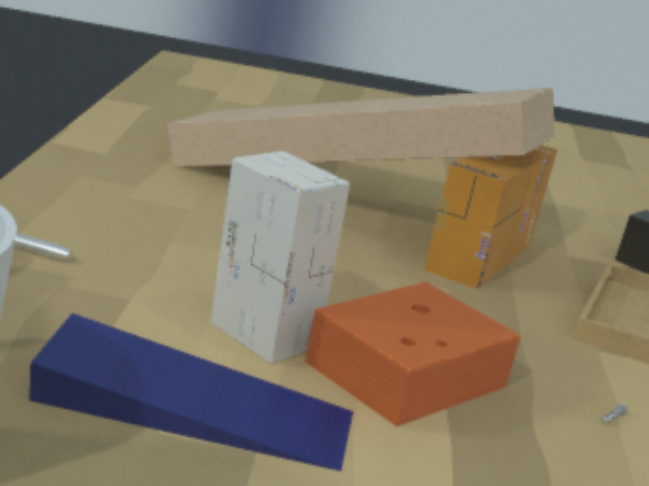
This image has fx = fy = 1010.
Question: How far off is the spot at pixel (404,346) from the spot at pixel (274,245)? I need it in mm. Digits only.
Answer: 69

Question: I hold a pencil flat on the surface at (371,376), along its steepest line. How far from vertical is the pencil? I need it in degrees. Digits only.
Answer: 0

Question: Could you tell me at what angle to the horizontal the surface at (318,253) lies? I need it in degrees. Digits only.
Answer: 90

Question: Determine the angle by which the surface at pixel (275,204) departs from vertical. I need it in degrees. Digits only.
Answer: 0

